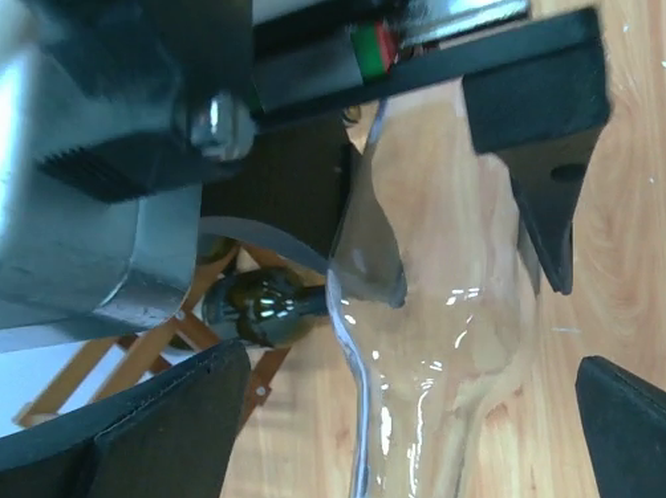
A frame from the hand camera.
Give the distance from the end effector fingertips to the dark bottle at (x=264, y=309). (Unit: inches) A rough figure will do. 15
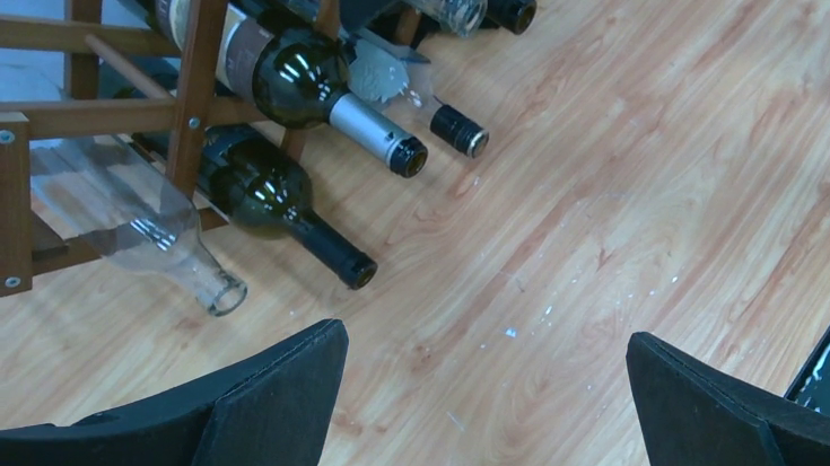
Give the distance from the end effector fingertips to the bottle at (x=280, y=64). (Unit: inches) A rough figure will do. 11
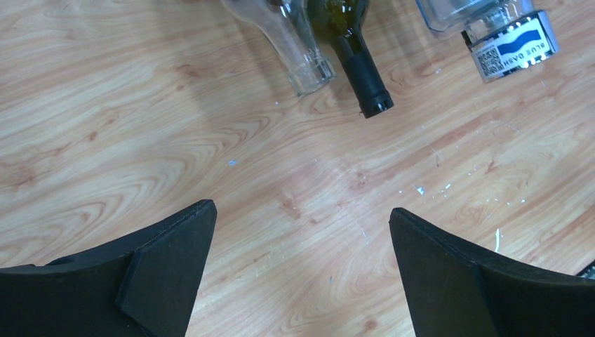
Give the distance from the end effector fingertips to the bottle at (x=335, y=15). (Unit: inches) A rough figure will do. 8
